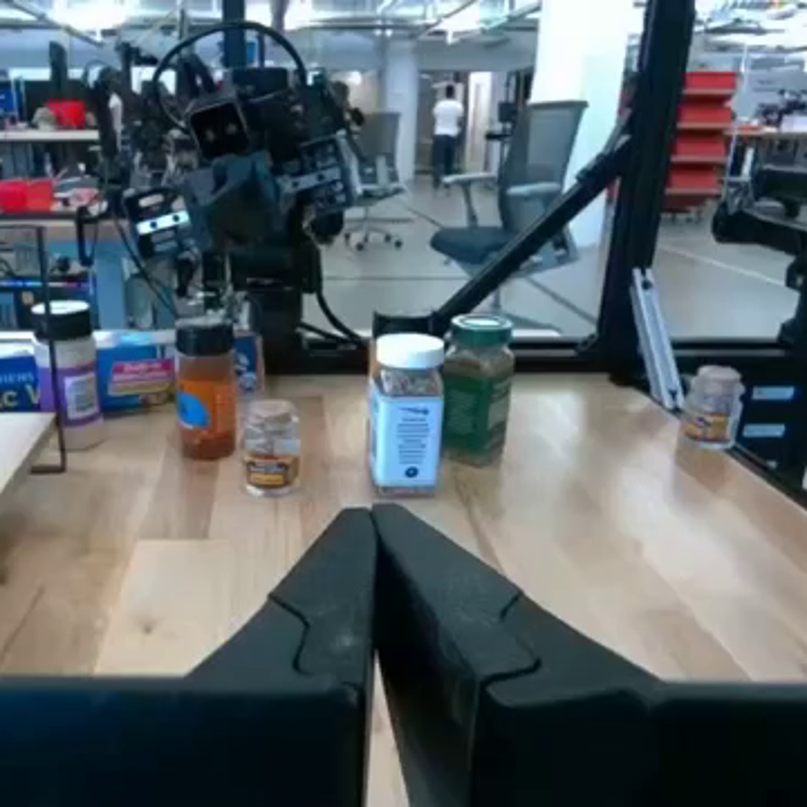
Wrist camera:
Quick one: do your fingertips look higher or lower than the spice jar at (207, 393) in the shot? Lower
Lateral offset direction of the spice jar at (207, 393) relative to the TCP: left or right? Left
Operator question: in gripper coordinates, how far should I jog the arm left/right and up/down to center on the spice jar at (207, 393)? Left 8.6 centimetres, then down 12.0 centimetres
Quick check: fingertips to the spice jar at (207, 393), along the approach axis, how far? Around 42.2 centimetres
